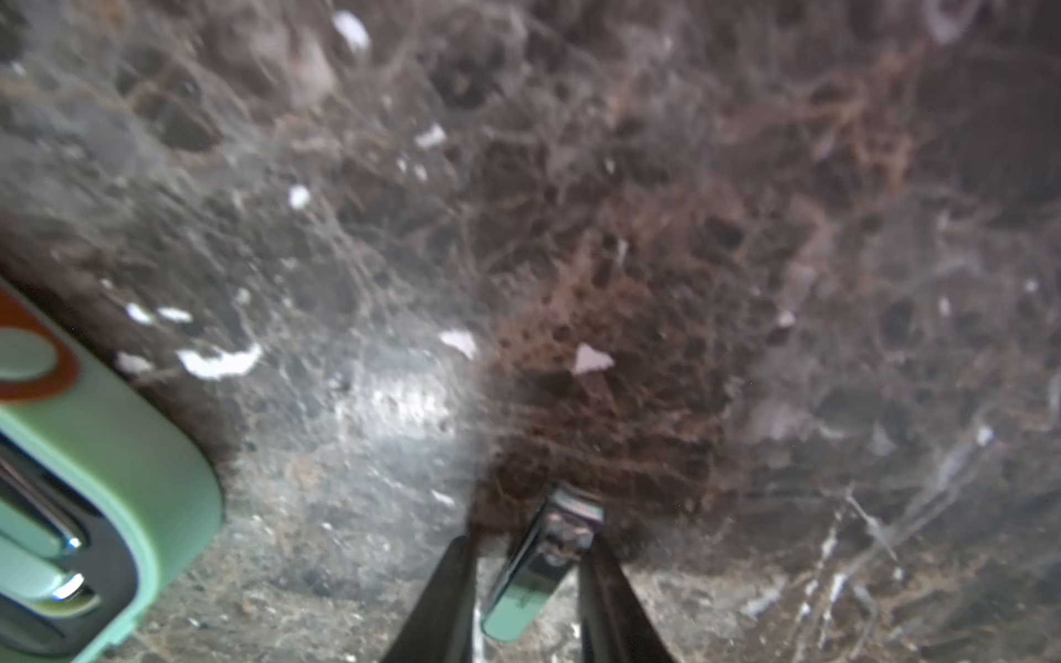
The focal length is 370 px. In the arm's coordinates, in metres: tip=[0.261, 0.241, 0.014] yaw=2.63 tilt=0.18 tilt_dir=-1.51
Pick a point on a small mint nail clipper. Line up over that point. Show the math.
Small mint nail clipper: pixel (540, 568)
Going straight down, the gripper lands at: (527, 552)
Error right in the picture ~ 0.003 m
Error up in the picture ~ 0.002 m
Picture right, in the arm's axes = (cos(yaw), sin(yaw)) = (cos(2.63), sin(2.63)) = (-0.872, 0.490)
Picture up, in the arm's axes = (-sin(yaw), cos(yaw)) = (-0.490, -0.872)
Move = error right * picture right + error up * picture up = 0.003 * (-0.872, 0.490) + 0.002 * (-0.490, -0.872) = (-0.004, 0.000) m
Target = tip + move = (0.261, 0.241) + (-0.004, 0.000) = (0.257, 0.241) m
Length of the move = sqrt((-0.004)**2 + 0.000**2) = 0.004 m
Lined up before moving (within 0.02 m)? 0.004 < 0.02, so yes
